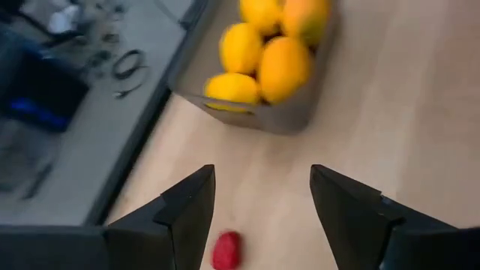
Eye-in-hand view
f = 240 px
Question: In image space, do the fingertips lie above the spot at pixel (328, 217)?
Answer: Yes.

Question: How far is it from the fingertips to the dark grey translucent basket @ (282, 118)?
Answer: The dark grey translucent basket @ (282, 118) sits 12.5 centimeters from the gripper's fingertips.

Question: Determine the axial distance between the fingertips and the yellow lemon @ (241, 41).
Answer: The approach-axis offset between the TCP and the yellow lemon @ (241, 41) is 19.0 centimeters.

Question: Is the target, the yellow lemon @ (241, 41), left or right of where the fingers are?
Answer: The lateral correction needed for the yellow lemon @ (241, 41) is to the left.

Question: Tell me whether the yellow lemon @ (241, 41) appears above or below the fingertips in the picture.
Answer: The yellow lemon @ (241, 41) appears above the fingertips in the picture.

